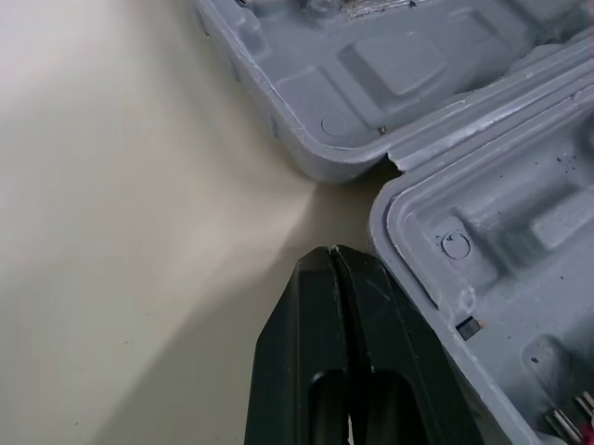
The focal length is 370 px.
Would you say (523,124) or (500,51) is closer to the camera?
(523,124)

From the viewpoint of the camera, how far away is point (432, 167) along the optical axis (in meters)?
0.09

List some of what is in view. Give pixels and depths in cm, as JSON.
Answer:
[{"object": "tool case", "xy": [417, 82], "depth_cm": 12.2}]

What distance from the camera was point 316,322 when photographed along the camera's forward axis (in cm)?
6.3

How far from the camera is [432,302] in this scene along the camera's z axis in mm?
81

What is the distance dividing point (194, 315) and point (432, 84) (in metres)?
0.10

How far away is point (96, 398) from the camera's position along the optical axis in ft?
0.28

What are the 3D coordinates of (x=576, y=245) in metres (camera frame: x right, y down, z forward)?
(0.081, 0.006, 0.107)

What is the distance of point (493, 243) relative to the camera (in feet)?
0.35

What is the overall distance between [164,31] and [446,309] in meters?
0.13

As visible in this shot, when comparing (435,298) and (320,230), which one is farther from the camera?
(320,230)

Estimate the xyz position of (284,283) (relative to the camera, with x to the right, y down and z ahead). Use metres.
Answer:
(-0.005, 0.016, 0.099)

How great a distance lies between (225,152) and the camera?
0.11 m

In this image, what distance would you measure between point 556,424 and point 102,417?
10.7cm

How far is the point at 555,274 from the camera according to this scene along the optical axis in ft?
0.34

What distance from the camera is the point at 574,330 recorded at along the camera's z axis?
10.0 centimetres

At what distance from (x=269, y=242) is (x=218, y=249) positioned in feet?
0.05

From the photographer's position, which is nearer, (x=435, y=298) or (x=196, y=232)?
(x=435, y=298)
